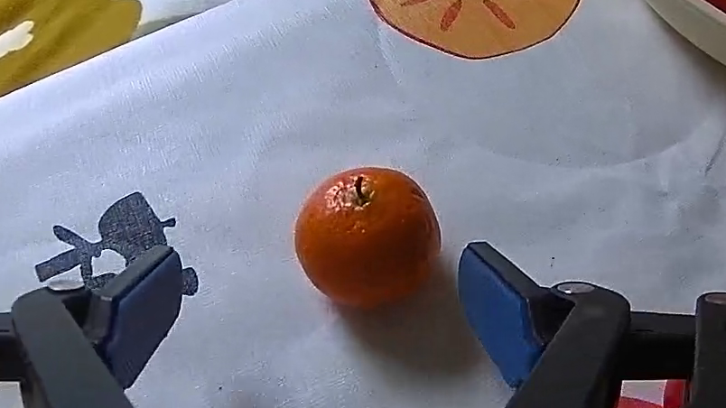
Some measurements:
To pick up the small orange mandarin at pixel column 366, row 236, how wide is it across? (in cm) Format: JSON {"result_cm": 3.6}
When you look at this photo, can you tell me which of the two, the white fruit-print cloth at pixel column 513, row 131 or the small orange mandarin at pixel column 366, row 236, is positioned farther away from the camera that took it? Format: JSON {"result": "white fruit-print cloth"}
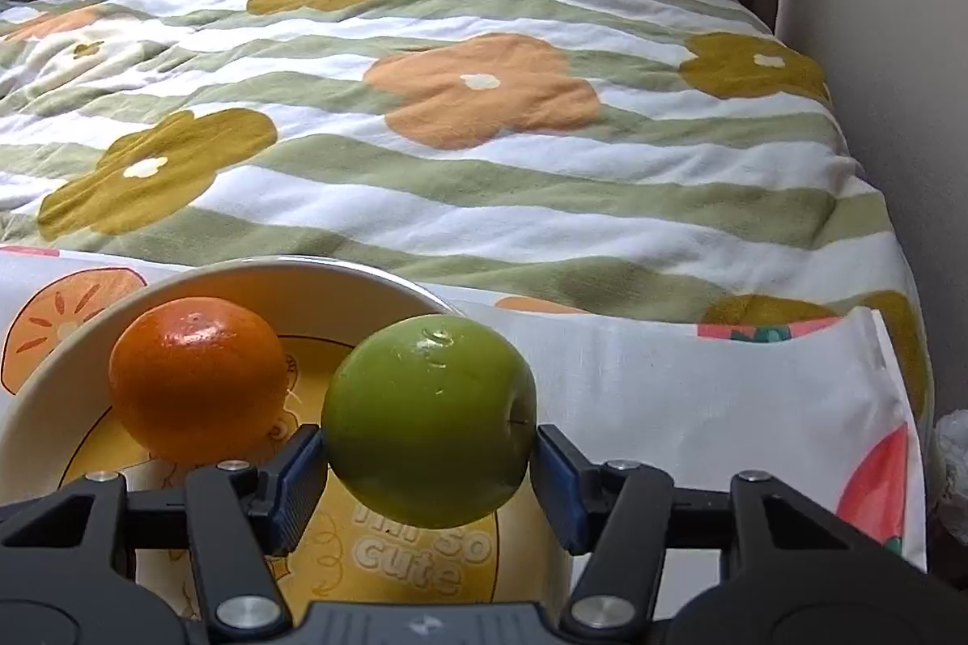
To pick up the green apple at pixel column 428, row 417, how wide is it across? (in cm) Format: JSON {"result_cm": 4.7}
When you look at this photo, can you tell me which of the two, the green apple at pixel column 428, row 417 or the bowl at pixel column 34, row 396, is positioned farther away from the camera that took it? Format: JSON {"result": "bowl"}
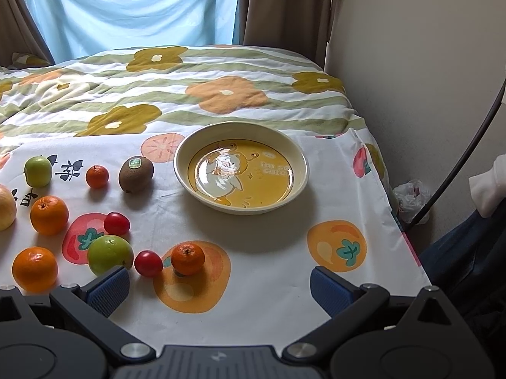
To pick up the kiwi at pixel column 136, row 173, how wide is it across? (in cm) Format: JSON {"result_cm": 5.2}
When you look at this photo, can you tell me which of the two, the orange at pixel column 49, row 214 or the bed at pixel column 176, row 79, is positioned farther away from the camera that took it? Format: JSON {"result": "bed"}
